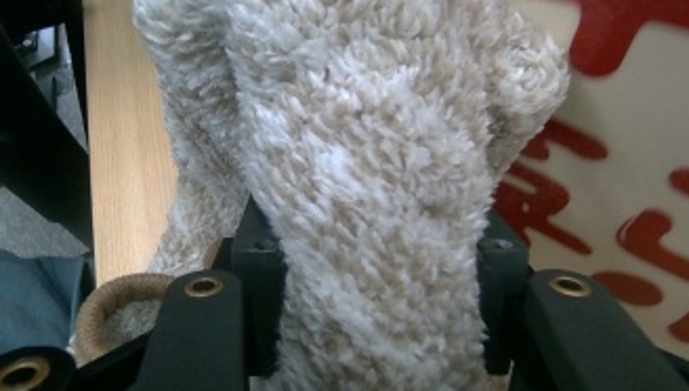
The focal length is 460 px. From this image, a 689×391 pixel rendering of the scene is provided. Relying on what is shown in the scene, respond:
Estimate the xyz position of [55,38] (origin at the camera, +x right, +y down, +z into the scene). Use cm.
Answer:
(-84.5, -45.8, 128.2)

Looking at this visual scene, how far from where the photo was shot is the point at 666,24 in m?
0.075

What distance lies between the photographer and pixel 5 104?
25.9 cm

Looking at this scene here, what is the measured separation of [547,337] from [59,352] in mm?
66

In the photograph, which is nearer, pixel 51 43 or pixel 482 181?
pixel 482 181

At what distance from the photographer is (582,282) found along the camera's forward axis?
7.5 cm

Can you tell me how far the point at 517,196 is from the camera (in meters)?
0.122

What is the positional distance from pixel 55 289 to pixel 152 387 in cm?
19.0

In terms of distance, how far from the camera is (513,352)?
77mm

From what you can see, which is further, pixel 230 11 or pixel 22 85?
pixel 22 85

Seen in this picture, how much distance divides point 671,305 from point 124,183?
20.5 centimetres

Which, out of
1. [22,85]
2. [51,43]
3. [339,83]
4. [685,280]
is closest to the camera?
[339,83]

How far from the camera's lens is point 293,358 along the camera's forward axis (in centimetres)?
7.6

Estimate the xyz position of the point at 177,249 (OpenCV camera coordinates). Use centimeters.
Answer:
(-4.7, 1.5, 12.8)

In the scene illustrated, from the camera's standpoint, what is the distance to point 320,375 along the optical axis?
0.073 meters

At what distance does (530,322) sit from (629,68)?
50 millimetres

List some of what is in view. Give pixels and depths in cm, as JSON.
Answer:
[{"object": "fluffy beige cloth", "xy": [362, 179], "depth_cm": 7.2}]

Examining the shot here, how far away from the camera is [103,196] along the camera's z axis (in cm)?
20.5
